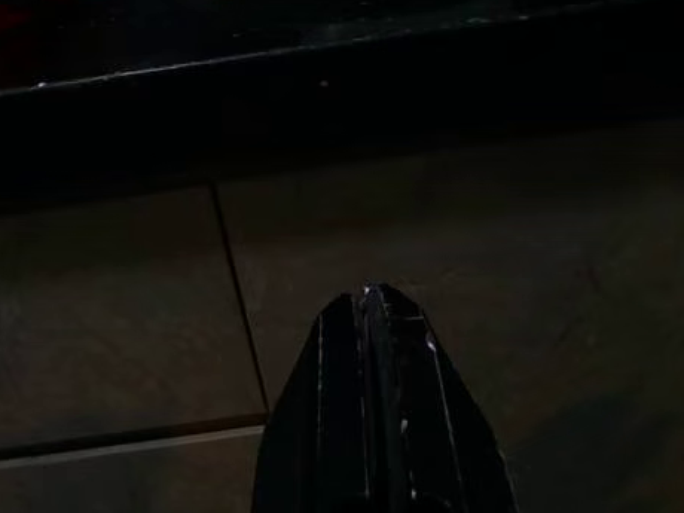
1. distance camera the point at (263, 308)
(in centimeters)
33.7 centimeters
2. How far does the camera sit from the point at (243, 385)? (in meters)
0.371 meters
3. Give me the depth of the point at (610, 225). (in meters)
0.326 meters
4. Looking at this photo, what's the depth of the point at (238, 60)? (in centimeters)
23.5 centimeters
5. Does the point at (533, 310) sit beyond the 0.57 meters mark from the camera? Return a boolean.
false
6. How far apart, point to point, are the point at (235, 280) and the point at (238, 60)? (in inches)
5.2 inches
